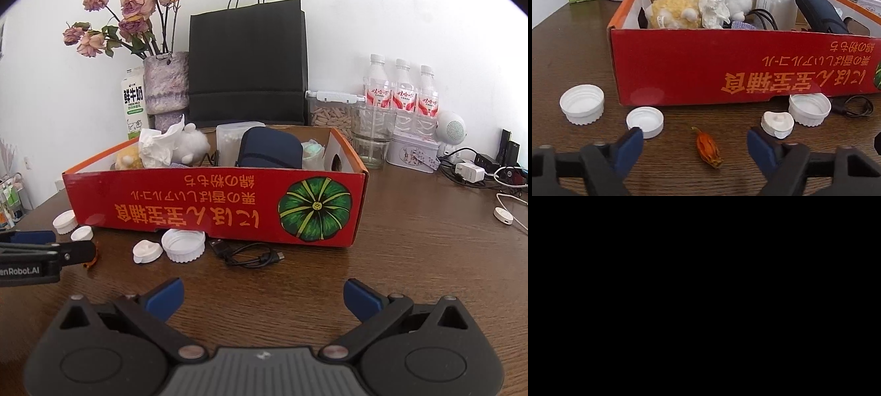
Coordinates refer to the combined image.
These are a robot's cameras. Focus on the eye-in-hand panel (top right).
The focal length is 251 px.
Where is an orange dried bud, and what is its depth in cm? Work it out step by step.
Pixel: (708, 146)
Endpoints: (697, 150), (716, 142)
Apparent size = sqrt((716 - 697)^2 + (150 - 142)^2) = 21 px
Physical size ≈ 1.5 cm
Depth = focal length * physical size / apparent size = 251 * 1.5 / 21 = 17.9 cm
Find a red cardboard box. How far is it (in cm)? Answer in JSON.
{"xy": [731, 67], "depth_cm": 19.5}
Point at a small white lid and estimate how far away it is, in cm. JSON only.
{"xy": [777, 124], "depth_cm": 19.4}
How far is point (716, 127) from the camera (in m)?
0.203
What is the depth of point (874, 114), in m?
0.216
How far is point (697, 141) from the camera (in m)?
0.181
